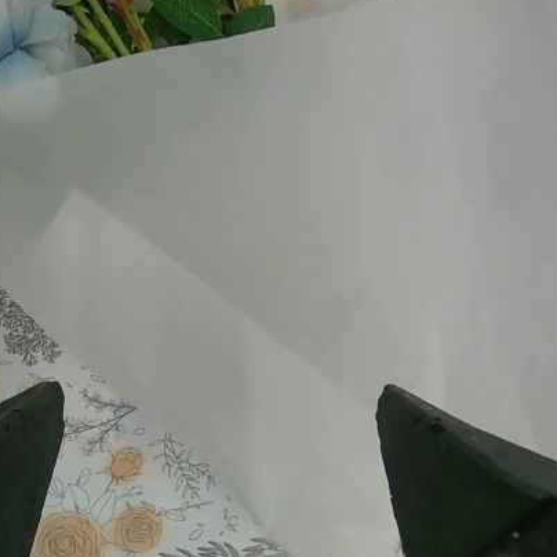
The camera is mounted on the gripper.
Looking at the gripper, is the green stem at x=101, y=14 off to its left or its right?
left
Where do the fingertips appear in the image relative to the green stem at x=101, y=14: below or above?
below
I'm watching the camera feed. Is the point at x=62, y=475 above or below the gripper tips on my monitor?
below
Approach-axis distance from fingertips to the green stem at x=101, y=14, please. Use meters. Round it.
0.20 meters
